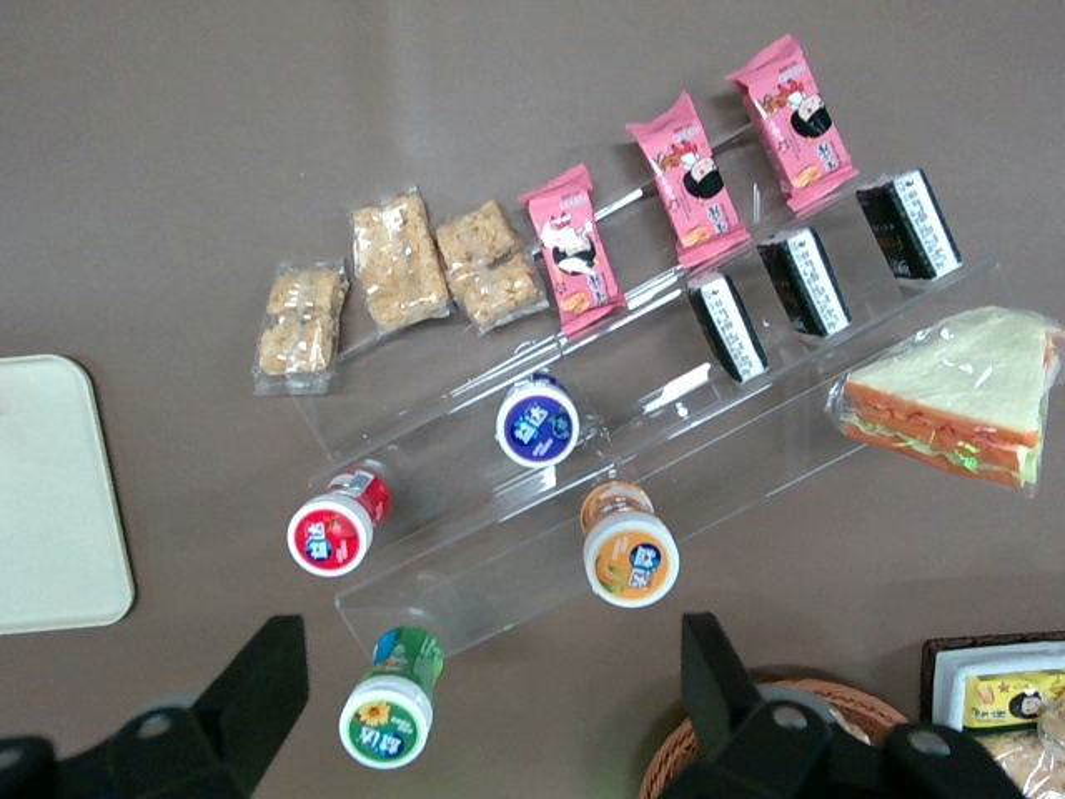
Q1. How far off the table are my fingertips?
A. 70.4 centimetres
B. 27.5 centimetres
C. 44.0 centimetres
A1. C

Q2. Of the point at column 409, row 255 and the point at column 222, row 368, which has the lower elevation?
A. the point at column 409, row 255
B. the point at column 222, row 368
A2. B

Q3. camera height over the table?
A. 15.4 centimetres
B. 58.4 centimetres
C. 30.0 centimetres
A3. B

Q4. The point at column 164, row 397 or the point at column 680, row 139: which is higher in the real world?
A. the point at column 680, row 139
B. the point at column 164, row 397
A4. A

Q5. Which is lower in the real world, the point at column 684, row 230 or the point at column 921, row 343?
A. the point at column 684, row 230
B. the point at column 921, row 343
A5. A

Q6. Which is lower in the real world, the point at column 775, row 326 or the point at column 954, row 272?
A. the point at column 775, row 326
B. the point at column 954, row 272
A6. A

